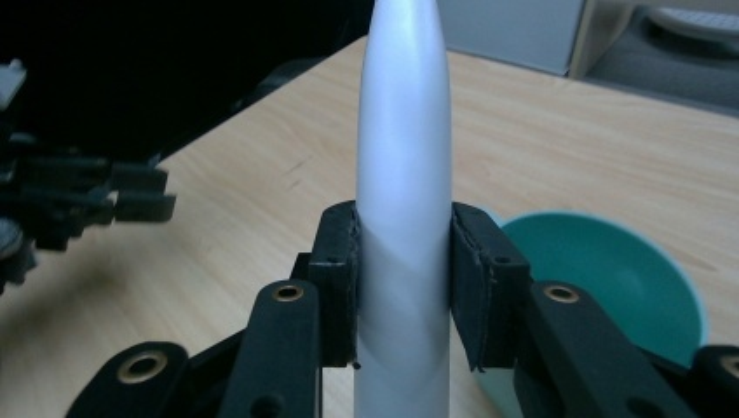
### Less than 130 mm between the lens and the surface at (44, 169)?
no

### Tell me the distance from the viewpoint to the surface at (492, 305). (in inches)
2.9 in

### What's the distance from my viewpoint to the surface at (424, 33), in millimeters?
90 mm

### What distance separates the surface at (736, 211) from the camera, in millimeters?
283 mm

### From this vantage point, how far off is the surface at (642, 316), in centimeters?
16.9 cm

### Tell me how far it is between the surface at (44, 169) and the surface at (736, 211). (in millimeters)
509 mm

